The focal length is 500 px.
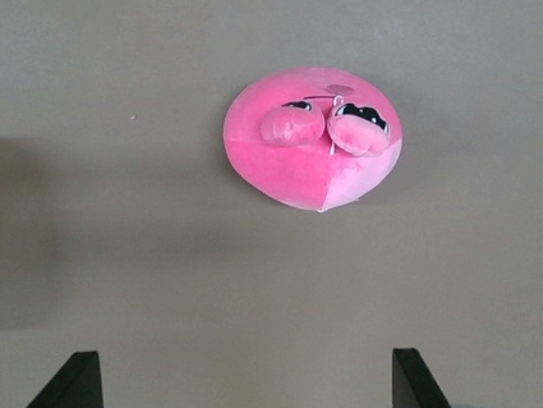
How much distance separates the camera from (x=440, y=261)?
0.633 metres

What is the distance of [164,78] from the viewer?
0.592 metres

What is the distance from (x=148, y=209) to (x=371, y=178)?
0.293 meters

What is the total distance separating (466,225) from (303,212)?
20.7 centimetres

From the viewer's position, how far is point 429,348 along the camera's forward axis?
2.176ft

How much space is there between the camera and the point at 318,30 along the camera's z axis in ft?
1.871

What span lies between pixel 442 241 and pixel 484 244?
54 mm

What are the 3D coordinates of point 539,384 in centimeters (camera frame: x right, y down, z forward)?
(36.2, 24.3, 66.9)

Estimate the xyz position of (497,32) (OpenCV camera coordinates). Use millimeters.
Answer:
(265, -201, 562)

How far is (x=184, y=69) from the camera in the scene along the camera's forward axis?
0.588 metres

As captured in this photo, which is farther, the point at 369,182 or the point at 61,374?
the point at 369,182

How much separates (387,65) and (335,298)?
0.302 meters

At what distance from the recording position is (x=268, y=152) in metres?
0.474

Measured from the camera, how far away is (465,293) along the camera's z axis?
0.642 m

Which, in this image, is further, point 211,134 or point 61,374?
point 211,134

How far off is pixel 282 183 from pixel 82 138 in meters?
0.281

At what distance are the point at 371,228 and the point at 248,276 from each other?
6.69 inches

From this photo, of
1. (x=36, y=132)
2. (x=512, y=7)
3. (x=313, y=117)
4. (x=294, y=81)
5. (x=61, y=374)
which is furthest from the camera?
(x=36, y=132)

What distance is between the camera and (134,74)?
59.2 centimetres

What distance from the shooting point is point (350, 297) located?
65.0 centimetres

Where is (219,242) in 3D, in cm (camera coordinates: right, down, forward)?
(-6.7, 4.9, 64.0)

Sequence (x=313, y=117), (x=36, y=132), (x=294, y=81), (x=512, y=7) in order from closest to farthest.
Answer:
(x=313, y=117), (x=294, y=81), (x=512, y=7), (x=36, y=132)
